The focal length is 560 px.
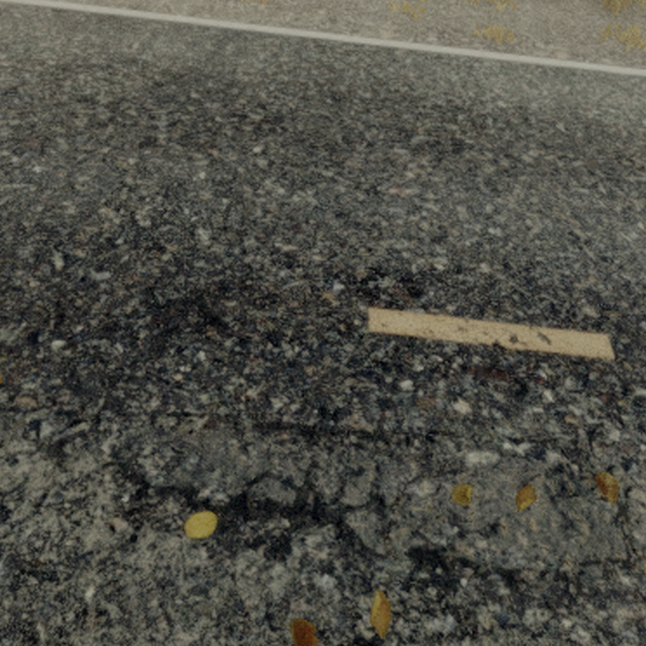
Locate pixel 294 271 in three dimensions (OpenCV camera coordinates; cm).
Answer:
(-20, -35, 361)

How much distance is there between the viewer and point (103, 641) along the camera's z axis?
2.47 meters

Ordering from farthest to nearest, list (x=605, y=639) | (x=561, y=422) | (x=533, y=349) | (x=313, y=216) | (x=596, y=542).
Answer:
(x=313, y=216)
(x=533, y=349)
(x=561, y=422)
(x=596, y=542)
(x=605, y=639)

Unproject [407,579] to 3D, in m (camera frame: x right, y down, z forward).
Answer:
(0.36, 1.13, 2.78)

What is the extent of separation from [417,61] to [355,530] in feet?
14.9

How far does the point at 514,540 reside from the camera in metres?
2.94

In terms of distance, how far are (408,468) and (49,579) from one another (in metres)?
1.75

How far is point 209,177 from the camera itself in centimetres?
399

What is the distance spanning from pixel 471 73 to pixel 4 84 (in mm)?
4380

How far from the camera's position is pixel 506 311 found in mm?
3672

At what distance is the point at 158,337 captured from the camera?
3214 millimetres

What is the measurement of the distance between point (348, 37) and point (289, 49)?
2.44ft

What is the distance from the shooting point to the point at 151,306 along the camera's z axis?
10.9 feet

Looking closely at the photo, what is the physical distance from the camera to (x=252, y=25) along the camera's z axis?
5.48m

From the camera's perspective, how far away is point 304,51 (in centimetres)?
527

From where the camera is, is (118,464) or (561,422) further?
(561,422)

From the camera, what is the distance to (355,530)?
2846 millimetres

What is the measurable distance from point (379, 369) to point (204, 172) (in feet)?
6.46

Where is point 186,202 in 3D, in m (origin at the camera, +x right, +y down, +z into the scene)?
(-0.98, -0.87, 3.82)

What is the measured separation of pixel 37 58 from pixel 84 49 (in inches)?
17.0

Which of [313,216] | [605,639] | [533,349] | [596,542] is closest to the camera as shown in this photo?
[605,639]

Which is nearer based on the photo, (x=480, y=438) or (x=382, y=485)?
(x=382, y=485)
